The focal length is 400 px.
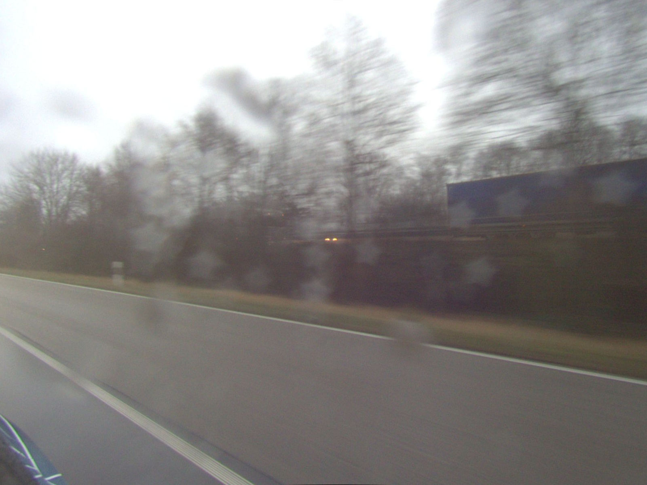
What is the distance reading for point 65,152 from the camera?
5343 cm

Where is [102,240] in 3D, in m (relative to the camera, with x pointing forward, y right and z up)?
(27.51, -14.70, 0.15)

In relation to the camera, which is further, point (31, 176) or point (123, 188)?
point (31, 176)

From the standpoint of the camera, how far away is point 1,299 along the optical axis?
13398 millimetres

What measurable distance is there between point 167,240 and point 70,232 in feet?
55.3

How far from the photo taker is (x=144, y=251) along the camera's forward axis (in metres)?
22.6

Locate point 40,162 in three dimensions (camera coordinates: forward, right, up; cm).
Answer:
(5368, -3645, 1007)

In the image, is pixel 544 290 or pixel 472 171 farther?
pixel 472 171

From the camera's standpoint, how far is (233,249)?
17.5m

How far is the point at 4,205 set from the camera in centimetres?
4872

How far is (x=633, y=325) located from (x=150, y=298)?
40.7 feet

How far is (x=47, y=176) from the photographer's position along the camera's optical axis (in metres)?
55.8

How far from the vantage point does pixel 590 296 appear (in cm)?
872

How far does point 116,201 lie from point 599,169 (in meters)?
26.4

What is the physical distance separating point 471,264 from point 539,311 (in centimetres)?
197

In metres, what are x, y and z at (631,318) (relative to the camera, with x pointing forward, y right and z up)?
(8.98, 7.07, -1.70)

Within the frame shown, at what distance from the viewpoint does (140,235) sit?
25.2 m

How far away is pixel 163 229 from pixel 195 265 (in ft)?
19.9

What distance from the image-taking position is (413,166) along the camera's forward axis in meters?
15.9

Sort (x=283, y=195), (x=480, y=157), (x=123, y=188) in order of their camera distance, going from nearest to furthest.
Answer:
(x=480, y=157), (x=283, y=195), (x=123, y=188)

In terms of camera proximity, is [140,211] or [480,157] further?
[140,211]

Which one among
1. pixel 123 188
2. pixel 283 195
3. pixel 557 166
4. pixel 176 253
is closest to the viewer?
pixel 557 166

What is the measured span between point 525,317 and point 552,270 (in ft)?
4.83
